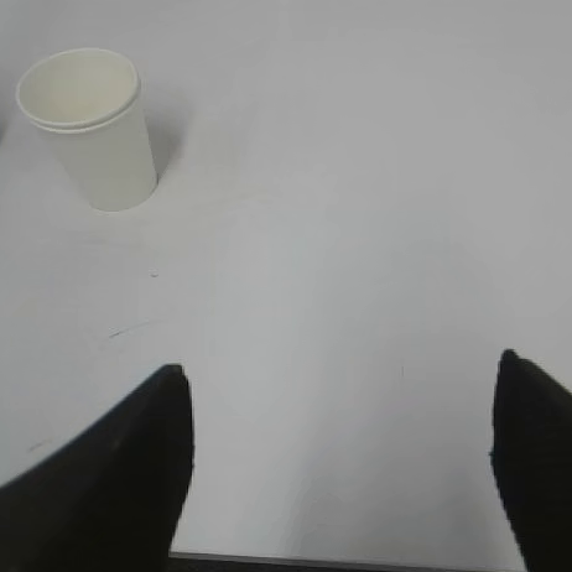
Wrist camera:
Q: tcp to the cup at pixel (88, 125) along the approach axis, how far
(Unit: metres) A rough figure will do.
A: Roughly 0.26 metres.
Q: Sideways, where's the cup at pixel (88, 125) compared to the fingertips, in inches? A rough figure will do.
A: Left: 6 inches.
